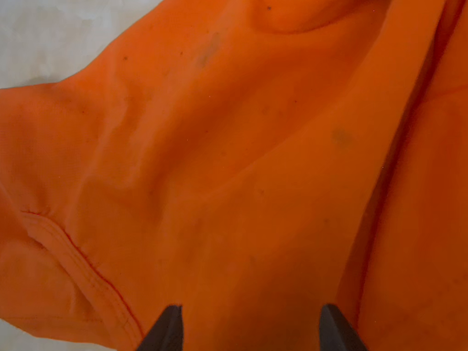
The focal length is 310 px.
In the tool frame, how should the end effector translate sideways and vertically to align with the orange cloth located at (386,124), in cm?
right 4.7 cm; up 4.6 cm

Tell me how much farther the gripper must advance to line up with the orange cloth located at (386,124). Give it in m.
0.038 m

